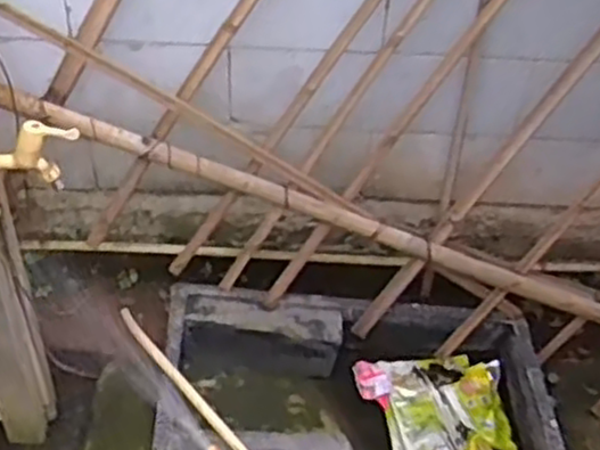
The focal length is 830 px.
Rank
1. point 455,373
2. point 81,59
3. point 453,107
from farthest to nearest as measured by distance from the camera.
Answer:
point 455,373 → point 453,107 → point 81,59

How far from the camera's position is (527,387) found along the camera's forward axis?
1.675m

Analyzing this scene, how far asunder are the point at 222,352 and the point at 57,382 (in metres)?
0.339

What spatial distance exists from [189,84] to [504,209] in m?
0.804

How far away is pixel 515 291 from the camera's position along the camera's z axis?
1.709 metres

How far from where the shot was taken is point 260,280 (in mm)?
1930

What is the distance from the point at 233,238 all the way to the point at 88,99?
1.630 feet

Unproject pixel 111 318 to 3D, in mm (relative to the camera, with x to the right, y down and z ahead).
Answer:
(-472, 232, 2066)

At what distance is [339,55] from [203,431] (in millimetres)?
729

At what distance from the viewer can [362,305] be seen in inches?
68.44

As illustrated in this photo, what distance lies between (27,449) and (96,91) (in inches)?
29.06

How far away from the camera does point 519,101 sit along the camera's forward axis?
163.9cm

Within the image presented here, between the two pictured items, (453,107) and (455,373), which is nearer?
(453,107)

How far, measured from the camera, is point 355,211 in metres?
1.611

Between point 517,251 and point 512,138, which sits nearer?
point 512,138

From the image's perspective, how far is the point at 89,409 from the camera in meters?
1.700

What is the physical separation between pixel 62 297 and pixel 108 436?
19.89 inches

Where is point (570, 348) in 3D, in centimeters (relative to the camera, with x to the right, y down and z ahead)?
(63.4, 28.6, 195.0)

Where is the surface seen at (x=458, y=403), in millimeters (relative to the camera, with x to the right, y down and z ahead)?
(338, 380, 1780)

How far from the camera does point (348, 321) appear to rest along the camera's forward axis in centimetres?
176.0

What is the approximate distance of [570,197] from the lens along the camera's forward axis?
1859 millimetres

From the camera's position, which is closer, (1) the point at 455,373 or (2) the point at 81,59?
(2) the point at 81,59

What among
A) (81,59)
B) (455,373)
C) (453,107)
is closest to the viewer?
(81,59)
